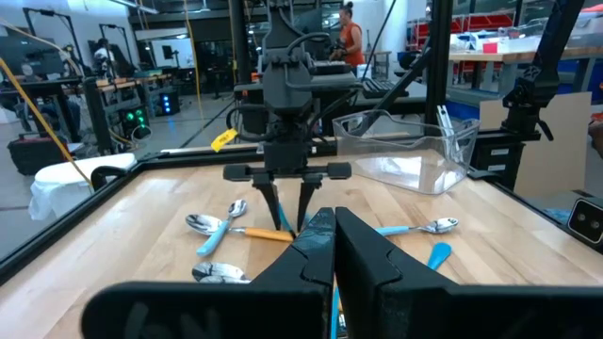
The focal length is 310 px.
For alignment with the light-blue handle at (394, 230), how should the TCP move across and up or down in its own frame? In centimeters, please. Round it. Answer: It's 11 centimeters to the right and 17 centimeters down.
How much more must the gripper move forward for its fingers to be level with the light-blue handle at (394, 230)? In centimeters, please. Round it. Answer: About 28 centimeters.
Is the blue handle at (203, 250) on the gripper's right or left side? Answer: Looks like left.
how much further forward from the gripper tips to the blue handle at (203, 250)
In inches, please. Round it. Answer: About 10 inches.
